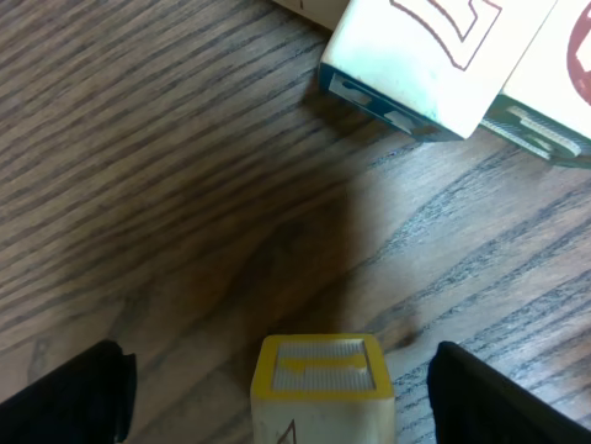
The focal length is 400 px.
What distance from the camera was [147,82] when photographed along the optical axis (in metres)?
0.100

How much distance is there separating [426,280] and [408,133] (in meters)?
0.038

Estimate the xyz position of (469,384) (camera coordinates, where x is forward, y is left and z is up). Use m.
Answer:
(0.078, -0.033, -0.031)

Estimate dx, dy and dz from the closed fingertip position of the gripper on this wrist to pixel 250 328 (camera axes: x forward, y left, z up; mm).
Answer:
(16, 5, 4)

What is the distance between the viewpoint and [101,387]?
81 mm

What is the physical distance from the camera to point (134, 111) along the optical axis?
3.99 inches

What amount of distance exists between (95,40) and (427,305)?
0.110 m

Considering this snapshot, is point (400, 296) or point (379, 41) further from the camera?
point (400, 296)

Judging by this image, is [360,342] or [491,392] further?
[360,342]

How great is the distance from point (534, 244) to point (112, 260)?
0.111 meters

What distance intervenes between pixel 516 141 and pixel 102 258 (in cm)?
10.9

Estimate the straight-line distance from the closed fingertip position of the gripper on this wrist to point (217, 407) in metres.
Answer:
0.033

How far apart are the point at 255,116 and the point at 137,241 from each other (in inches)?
1.84

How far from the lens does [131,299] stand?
0.111 metres

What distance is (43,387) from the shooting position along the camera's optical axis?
66 millimetres

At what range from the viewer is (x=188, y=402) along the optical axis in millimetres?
116

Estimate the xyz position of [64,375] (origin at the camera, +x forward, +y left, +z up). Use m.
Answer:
(0.071, 0.043, -0.028)

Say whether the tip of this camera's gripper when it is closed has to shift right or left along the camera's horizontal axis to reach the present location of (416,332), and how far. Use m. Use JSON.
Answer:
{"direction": "right", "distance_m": 0.040}

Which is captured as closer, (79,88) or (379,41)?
(379,41)

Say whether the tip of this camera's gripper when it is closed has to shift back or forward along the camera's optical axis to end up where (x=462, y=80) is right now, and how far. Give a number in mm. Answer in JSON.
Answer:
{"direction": "back", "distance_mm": 27}

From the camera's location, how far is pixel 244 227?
0.105 metres

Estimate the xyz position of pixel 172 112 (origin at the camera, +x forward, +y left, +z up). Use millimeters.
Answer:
(101, 32, 28)

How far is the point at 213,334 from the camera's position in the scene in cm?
11.1

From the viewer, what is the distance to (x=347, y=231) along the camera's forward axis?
104 millimetres

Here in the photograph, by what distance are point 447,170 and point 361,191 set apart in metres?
0.021
